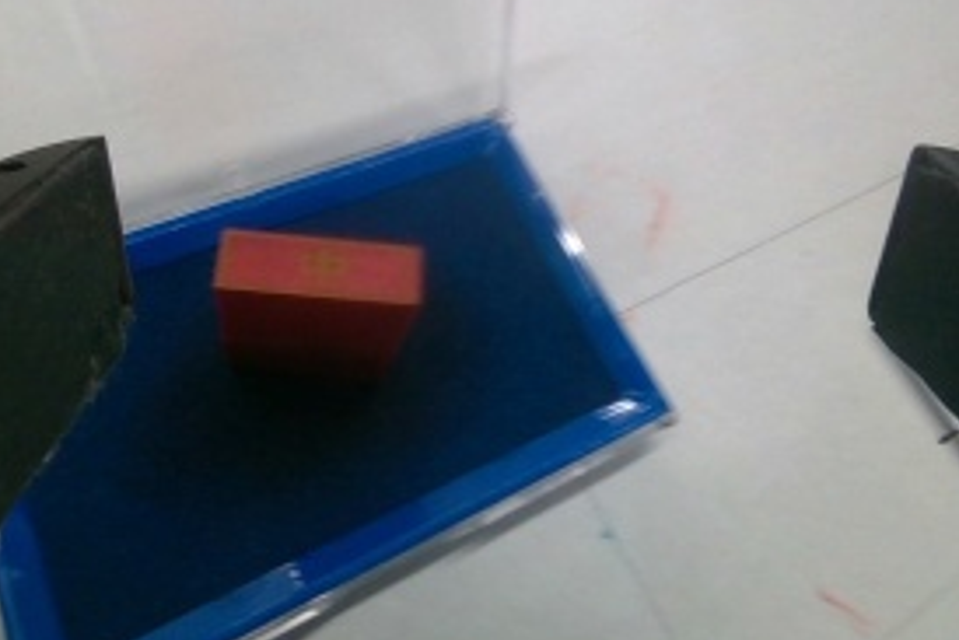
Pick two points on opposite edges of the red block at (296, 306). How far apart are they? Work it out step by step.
True span ~ 3.2 cm
Edge pixels: (219, 299), (415, 317)
Apparent span = sqrt((415 - 219)**2 + (317 - 299)**2) = 197 px
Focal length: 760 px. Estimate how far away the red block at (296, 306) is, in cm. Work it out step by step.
Depth = focal length * true span / apparent span = 760 * 3.2 / 197 = 12.3 cm
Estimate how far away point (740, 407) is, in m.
0.189
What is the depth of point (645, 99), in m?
0.229
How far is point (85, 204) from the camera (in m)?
0.078
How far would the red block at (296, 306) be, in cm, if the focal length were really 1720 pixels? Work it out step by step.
Depth = focal length * true span / apparent span = 1720 * 3.2 / 197 = 27.9 cm
